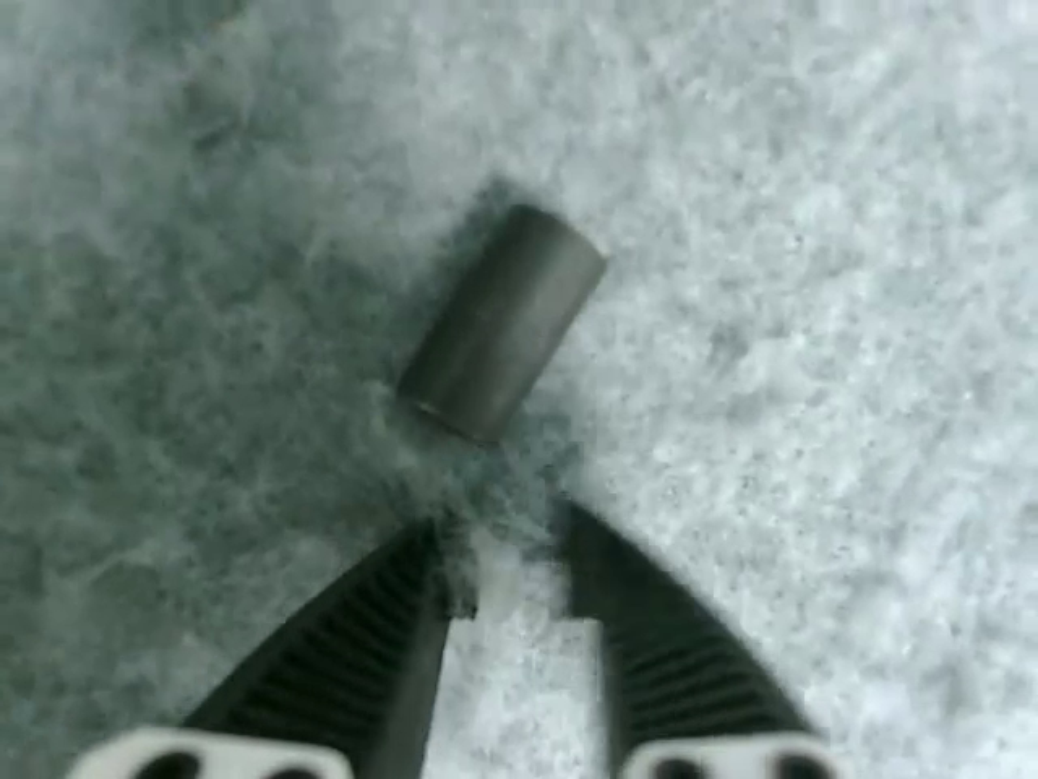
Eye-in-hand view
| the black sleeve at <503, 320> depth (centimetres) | 10.8 |
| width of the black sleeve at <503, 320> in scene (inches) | 0.7 |
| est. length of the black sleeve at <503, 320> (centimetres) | 3.5 |
